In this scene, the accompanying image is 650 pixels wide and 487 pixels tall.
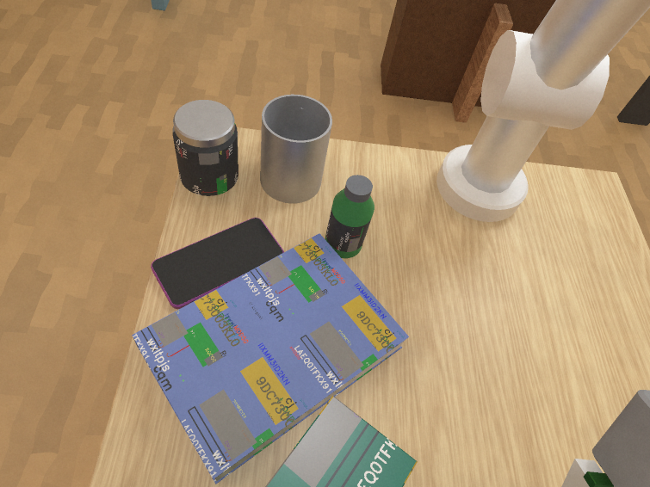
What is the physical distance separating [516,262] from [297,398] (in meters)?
0.35

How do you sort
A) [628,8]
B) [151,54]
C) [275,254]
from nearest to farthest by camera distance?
1. [628,8]
2. [275,254]
3. [151,54]

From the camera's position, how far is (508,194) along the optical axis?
671 mm

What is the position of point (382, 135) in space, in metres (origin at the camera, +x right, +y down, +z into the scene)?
(0.209, -0.391, 1.764)

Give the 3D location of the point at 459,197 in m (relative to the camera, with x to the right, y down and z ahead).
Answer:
(0.183, -0.063, 0.665)

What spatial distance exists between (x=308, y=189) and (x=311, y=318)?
0.19 m

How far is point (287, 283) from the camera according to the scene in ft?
1.81

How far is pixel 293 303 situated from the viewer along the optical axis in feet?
1.77

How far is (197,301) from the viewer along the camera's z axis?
1.725 feet

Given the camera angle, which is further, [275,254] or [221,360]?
[275,254]

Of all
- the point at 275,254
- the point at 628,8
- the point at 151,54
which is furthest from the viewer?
the point at 151,54

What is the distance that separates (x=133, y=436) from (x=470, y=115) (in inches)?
68.71

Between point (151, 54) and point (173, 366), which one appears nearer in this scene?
point (173, 366)

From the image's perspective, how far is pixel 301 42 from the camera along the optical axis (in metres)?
2.03

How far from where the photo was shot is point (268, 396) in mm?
478

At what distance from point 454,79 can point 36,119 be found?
4.818ft

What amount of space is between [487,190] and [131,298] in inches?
38.56

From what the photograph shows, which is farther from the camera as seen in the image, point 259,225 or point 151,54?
point 151,54

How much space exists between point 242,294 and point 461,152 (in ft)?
1.26

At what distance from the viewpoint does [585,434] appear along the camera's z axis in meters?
0.53

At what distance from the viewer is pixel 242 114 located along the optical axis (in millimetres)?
1732

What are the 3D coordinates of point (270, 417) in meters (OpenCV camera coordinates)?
(-0.052, 0.167, 0.467)

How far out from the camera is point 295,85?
1.86 m
